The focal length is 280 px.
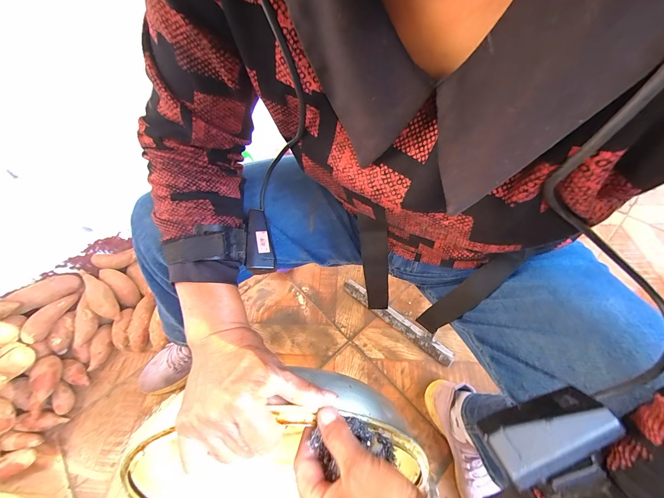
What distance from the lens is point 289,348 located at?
2.264 ft

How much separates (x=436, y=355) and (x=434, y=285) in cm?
32.8

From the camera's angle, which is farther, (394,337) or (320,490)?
(394,337)

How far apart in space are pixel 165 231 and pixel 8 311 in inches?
26.69

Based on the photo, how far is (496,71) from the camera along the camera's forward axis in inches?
4.90

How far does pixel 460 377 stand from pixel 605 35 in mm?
663

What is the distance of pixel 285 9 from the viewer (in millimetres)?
168

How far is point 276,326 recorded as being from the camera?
28.52 inches

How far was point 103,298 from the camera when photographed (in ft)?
2.267

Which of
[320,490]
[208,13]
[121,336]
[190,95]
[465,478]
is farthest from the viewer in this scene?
[121,336]

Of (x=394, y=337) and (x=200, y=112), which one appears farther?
(x=394, y=337)

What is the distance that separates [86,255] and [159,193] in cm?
68.4

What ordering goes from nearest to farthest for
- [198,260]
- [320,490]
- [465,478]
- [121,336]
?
[320,490], [198,260], [465,478], [121,336]

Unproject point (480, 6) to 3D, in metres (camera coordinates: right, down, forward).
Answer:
(0.071, -0.116, 0.136)

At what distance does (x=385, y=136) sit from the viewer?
0.186 m

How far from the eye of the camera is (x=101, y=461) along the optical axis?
575 mm

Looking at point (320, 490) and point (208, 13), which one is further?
point (320, 490)

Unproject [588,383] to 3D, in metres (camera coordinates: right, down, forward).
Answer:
(0.208, 0.109, 0.229)

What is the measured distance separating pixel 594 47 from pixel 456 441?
0.577 metres

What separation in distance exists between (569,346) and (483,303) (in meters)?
0.095

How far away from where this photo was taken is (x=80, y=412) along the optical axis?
63.4cm

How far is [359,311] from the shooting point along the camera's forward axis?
0.735 metres

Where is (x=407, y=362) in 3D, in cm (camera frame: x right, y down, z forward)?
(17.5, 26.5, 65.9)
